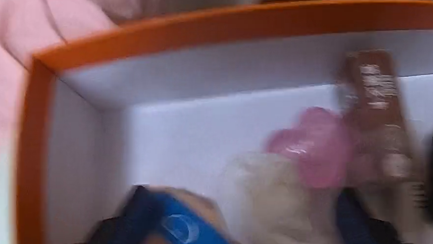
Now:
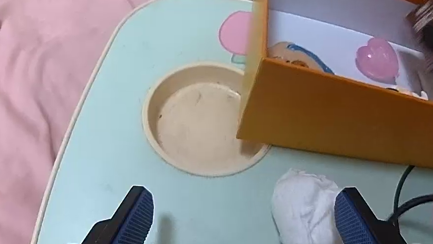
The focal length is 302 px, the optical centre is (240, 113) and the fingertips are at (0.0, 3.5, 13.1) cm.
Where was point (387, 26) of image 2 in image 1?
[315, 67]
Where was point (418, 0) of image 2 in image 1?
[341, 25]
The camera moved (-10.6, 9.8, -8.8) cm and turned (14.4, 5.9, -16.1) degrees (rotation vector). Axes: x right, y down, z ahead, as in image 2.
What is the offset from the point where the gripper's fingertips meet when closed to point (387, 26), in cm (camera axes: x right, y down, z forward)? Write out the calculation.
Match in image 1: (315, 67)
Lens distortion: too large to triangulate
Depth by eye ≈ 22.8 cm
Right of the camera ≈ 12.5 cm
Down from the camera ≈ -7.4 cm
From the fingertips = (right, down, depth) - fingertips = (12.5, -7.4, 22.8) - (0.0, 3.5, 13.1) = (12.5, -10.9, 9.7) cm
Between the fingers? no
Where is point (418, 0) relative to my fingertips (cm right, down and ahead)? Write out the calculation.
Match in image 1: (341, 25)
Lens distortion: too large to triangulate
Depth by eye ≈ 20.3 cm
Right of the camera ≈ 14.5 cm
Down from the camera ≈ -9.2 cm
From the fingertips = (right, down, depth) - fingertips = (14.5, -9.2, 20.3) - (0.0, 3.5, 13.1) = (14.5, -12.7, 7.2) cm
Between the fingers? no
